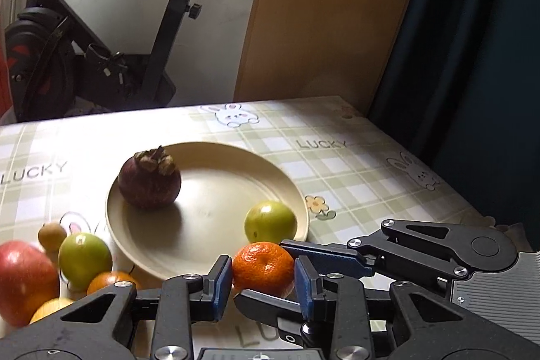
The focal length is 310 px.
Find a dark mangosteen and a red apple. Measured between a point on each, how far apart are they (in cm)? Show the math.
Dark mangosteen: pixel (149, 180), depth ≈ 26.3 cm
Red apple: pixel (22, 287), depth ≈ 15.1 cm
Offset across the image ≈ 9.3 cm
Depth offset = 26.3 − 15.1 = 11.2 cm
Distance = √(offset across the image² + depth offset²) = √(9.3² + 11.2²) = 14.6 cm
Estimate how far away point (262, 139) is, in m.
0.445
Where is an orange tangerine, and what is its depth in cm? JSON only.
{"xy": [263, 269], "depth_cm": 15.2}
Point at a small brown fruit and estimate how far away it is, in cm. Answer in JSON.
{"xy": [52, 235], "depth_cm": 22.2}
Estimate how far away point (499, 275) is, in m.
0.118
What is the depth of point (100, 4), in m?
1.008
